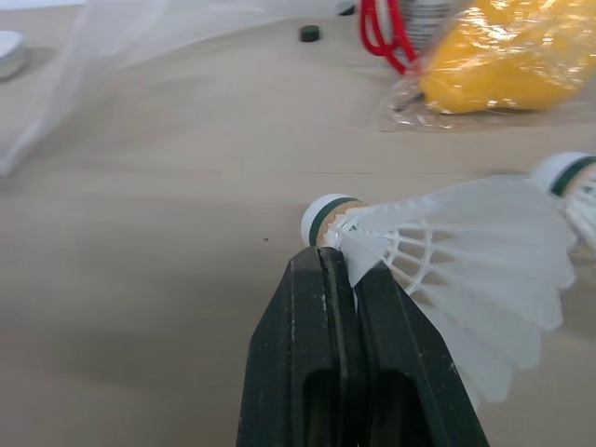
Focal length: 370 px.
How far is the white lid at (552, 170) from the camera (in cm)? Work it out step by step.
True size ≈ 1.9 cm
Edge pixels: (537, 185), (573, 152)
Size in the image = sqrt((573 - 537)^2 + (185 - 152)^2) = 49 px
Distance from the camera = focal length * true size / size in the image = 370 * 1.9 / 49 = 14.3 cm
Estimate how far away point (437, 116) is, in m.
0.19
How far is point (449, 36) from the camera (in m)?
0.17
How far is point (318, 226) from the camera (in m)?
0.13
